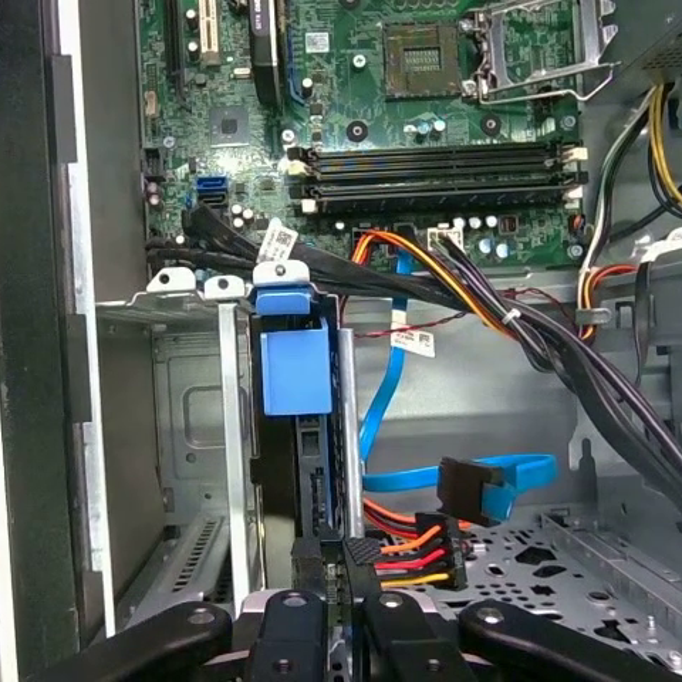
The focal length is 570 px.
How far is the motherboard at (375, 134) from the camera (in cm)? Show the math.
Real size ≈ 24.4 cm
Edges: (144, 134), (578, 134)
Size in the image = 578 - 144 = 434 px
Depth = focal length · real size / size in the image = 570 · 24.4 / 434 = 32.0 cm
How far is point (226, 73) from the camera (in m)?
0.315
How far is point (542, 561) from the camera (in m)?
0.278
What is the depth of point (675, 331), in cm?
24.4
